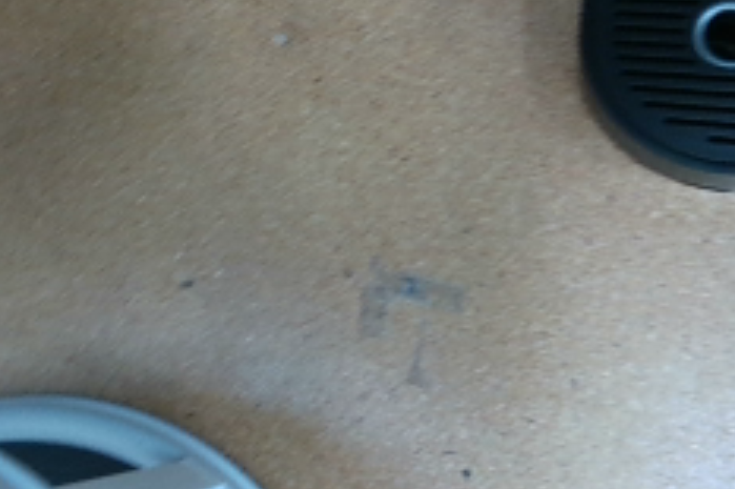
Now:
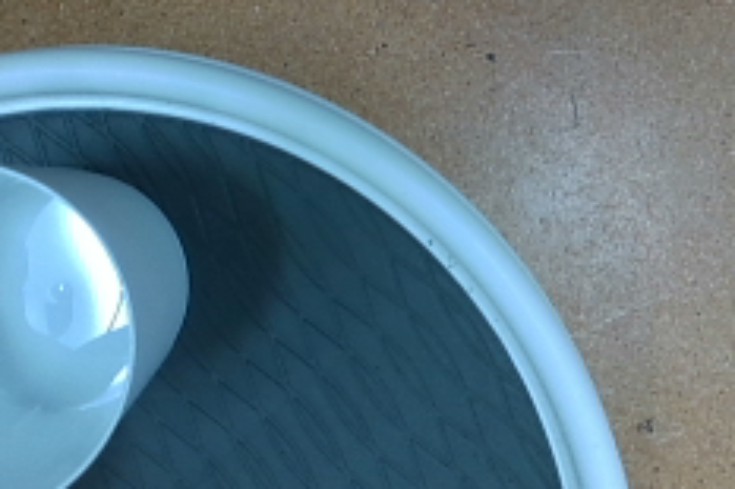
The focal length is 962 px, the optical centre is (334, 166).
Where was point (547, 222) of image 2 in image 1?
out of view
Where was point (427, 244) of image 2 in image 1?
out of view
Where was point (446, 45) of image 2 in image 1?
[423, 443]
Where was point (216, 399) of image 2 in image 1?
out of view
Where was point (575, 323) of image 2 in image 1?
out of view
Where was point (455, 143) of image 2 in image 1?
out of view
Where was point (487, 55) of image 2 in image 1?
[463, 470]
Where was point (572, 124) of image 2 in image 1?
out of view
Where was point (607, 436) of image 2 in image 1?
out of view
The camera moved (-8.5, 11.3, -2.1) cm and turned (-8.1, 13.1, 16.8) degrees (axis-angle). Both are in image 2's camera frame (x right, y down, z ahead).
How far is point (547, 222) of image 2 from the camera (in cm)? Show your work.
Same point in image 1: out of view, so can't triangulate
Estimated depth ≈ 44.1 cm
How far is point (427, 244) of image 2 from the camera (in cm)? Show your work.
Same point in image 1: out of view, so can't triangulate
Estimated depth ≈ 26.6 cm
